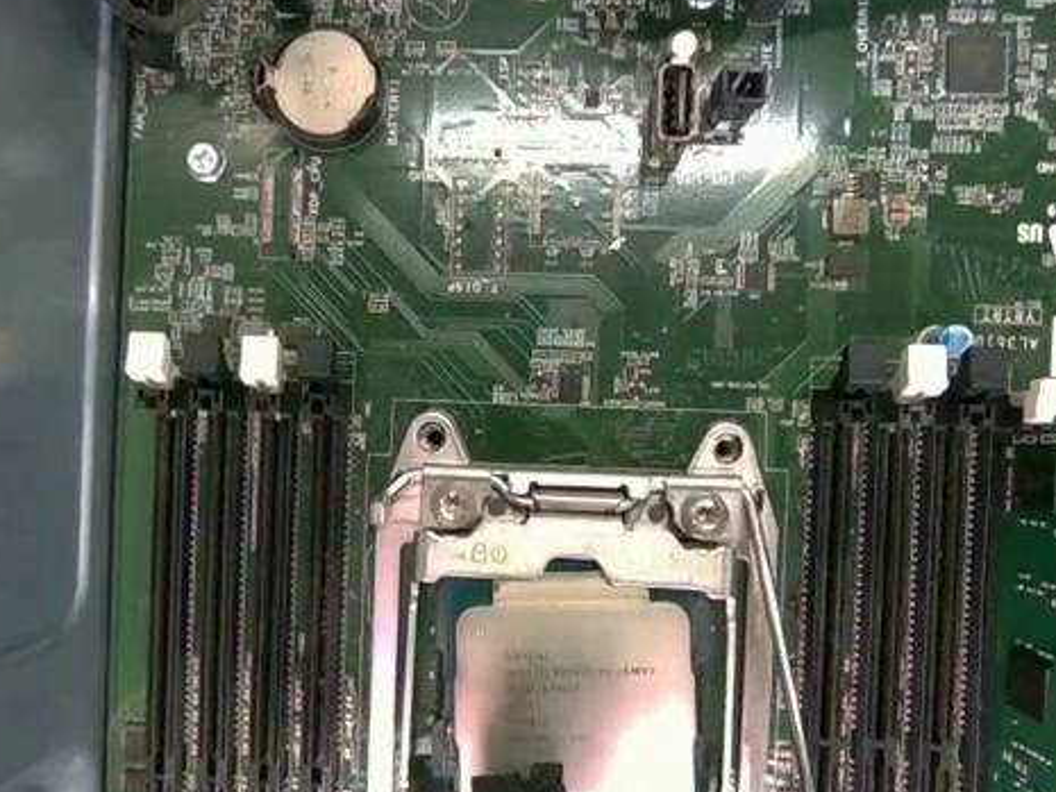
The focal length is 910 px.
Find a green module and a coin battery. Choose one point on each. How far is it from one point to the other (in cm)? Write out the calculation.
Green module: at (1052, 686), depth ≈ 14.5 cm
Coin battery: at (319, 82), depth ≈ 16.9 cm
Gap in the image plane ≈ 16.4 cm
Depth gap = 16.9 − 14.5 = 2.4 cm
Total distance = √(gap in the image plane² + depth gap²) = √(16.4² + 2.4²) = 16.6 cm
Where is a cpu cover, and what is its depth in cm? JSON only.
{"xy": [421, 666], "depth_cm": 17.1}
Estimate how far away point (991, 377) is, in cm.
15.0
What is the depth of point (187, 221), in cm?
17.6
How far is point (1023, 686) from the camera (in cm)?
15.2
